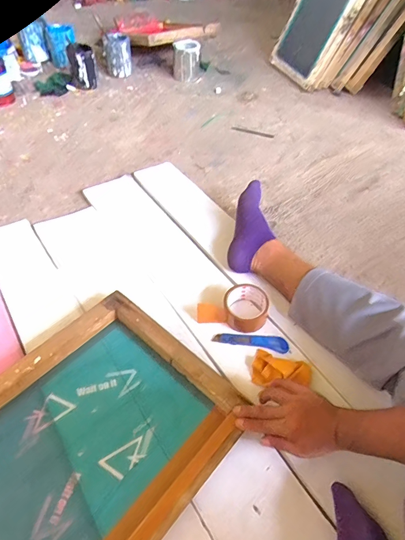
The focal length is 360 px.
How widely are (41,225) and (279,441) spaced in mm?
715

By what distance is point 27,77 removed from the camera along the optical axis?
129.6 cm

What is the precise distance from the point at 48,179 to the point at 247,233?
57.9cm

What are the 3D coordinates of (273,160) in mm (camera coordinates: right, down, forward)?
(215, -334, 1092)

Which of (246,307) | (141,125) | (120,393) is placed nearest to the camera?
(120,393)

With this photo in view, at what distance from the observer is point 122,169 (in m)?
1.057

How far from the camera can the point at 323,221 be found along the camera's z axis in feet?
3.140

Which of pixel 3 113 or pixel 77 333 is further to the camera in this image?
pixel 3 113

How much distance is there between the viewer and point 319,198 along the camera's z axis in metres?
1.007

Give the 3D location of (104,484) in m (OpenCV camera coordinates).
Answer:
(-0.152, 0.331, 0.555)

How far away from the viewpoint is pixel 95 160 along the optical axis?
1.061 m

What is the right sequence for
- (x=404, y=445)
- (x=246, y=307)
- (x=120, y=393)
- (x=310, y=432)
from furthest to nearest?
1. (x=246, y=307)
2. (x=120, y=393)
3. (x=310, y=432)
4. (x=404, y=445)

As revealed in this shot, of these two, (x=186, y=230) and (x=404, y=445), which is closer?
(x=404, y=445)

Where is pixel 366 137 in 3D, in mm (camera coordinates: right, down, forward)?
(548, -444, 1202)

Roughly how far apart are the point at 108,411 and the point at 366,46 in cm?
145.7

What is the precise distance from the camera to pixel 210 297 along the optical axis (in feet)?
2.579

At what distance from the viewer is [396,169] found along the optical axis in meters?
1.118

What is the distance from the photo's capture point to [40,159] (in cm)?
104.1

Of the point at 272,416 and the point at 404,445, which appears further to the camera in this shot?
the point at 272,416

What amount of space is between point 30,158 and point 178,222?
1.634ft

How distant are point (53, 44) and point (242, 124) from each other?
30.02 inches

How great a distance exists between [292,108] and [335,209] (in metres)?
0.527

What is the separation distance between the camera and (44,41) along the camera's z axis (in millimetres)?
1324
